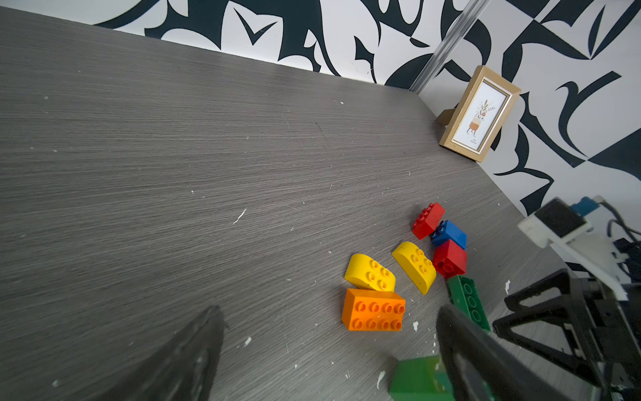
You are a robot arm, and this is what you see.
Ignoring sideways offset, the blue brick at <448, 231> is ahead of the fingertips along the gripper's pointing direction by 22.3 cm.
Ignoring sideways offset, the yellow brick at <408, 255> is ahead of the fingertips along the gripper's pointing direction by 17.2 cm.
Ignoring sideways offset, the red cube at <450, 256> is ahead of the fingertips along the gripper's pointing direction by 18.3 cm.
Ignoring sideways offset, the orange brick at <372, 309> is ahead of the fingertips along the gripper's pointing direction by 8.7 cm.
The sideways correction needed to align the end effector with the blue brick at <448, 231> is 19.0 cm right.
The yellow brick at <408, 255> is positioned to the gripper's right.
For alignment with the orange brick at <372, 309>, the direction of travel is right.
